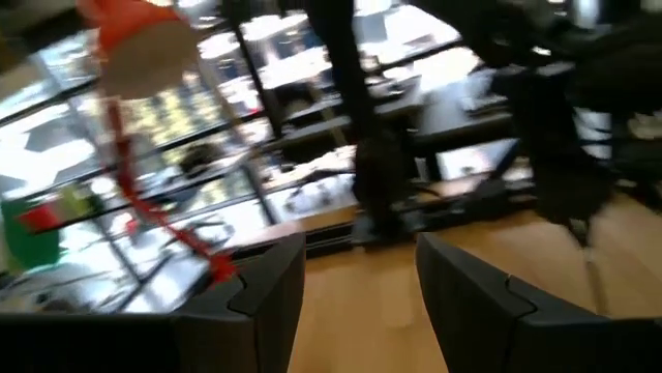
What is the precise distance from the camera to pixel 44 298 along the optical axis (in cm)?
209.6

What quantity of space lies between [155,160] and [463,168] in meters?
3.055

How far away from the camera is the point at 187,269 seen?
2837 mm

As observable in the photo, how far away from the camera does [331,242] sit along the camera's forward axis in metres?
0.621

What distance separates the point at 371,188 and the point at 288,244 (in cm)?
46.0

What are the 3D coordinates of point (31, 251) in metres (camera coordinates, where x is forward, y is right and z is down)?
(3.448, -3.146, 0.642)

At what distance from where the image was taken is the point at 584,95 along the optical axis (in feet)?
0.949

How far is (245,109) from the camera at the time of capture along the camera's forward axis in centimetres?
322.7

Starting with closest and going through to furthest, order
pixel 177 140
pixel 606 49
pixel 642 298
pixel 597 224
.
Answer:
pixel 606 49 < pixel 642 298 < pixel 597 224 < pixel 177 140

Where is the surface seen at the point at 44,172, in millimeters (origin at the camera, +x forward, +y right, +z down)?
(3581, -3124, -182)

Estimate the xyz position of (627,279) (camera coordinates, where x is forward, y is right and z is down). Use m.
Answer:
(0.368, 0.325, 0.099)

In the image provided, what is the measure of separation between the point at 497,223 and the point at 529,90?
28.3cm

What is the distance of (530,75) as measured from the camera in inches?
12.03

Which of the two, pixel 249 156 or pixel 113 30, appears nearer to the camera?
pixel 113 30

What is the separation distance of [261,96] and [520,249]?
77.4 cm

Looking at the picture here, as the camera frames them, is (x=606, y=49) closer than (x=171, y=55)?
Yes

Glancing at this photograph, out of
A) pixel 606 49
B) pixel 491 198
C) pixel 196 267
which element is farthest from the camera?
pixel 196 267

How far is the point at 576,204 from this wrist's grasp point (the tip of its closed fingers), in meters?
0.292

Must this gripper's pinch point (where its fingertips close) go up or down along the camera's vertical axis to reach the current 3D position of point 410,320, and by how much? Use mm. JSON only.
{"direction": "down", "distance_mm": 145}

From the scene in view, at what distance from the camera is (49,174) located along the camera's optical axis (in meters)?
3.588

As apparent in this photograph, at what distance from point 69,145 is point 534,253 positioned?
169.49 inches

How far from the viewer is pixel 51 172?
357.6cm

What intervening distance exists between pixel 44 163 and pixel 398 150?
4394 millimetres

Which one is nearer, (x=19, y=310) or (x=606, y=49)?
(x=606, y=49)

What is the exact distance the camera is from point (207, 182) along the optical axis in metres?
1.879

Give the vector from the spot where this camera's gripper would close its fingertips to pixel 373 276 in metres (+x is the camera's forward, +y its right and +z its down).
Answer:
(0.415, 0.052, 0.116)

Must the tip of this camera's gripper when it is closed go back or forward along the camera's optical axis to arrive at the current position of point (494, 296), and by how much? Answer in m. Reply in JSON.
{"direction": "back", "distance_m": 0.045}
